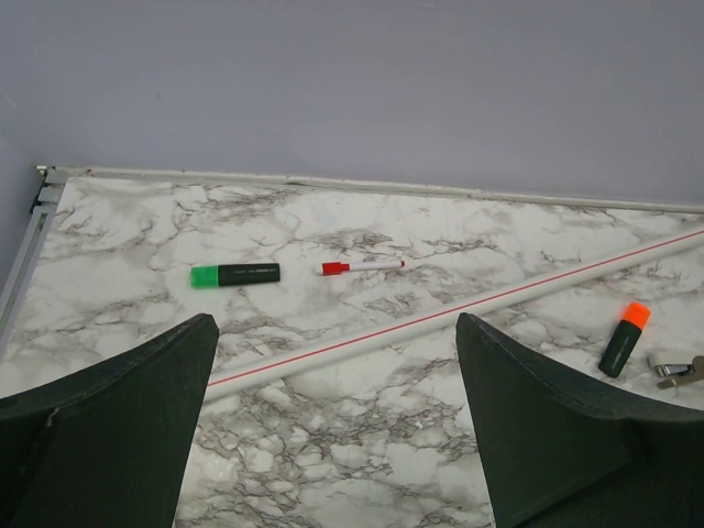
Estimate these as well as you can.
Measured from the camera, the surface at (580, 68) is 44.5 centimeters away.
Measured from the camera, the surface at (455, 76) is 45.7 centimeters away.
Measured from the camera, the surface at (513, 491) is 9.8 centimeters away.
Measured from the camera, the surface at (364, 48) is 43.1 centimeters away.
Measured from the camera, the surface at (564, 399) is 7.6 centimeters away.
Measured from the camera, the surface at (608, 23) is 39.7 centimeters away.
